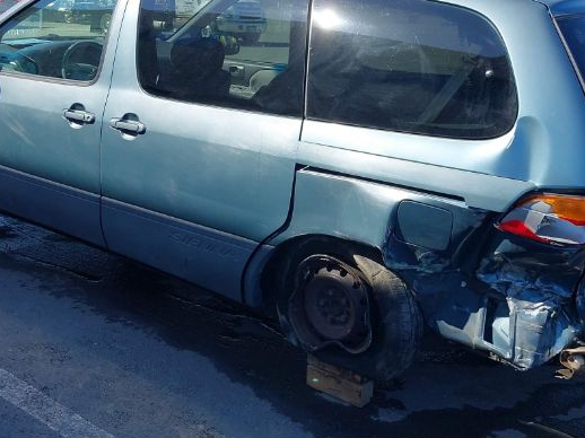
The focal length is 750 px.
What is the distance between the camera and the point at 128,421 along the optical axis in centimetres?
336

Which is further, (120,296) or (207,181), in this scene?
(120,296)

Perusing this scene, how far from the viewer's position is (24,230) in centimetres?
576

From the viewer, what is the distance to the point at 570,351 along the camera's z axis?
2919 mm

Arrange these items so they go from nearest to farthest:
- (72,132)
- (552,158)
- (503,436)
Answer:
(552,158), (503,436), (72,132)

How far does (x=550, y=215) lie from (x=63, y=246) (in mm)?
3797

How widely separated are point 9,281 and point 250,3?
2.44 meters

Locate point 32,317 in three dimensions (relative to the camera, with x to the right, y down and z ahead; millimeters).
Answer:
(-1476, 559, 4318)

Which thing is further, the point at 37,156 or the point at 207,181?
the point at 37,156

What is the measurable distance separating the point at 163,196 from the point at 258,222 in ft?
2.01

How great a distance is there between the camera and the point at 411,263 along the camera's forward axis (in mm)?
2985

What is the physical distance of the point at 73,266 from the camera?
5.08 m

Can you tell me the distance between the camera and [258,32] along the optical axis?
3625 mm

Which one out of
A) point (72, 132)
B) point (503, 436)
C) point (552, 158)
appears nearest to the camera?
point (552, 158)

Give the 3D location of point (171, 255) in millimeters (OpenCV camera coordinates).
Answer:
(-625, 188, 3894)

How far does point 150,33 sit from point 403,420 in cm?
230

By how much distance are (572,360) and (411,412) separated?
0.88 m

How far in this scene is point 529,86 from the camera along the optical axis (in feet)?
9.06

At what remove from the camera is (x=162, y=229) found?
152 inches

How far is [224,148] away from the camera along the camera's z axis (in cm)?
350

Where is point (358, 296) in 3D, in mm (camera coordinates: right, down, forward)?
(286, 333, 3244)

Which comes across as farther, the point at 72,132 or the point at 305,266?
the point at 72,132

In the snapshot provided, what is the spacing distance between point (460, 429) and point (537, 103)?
1540mm
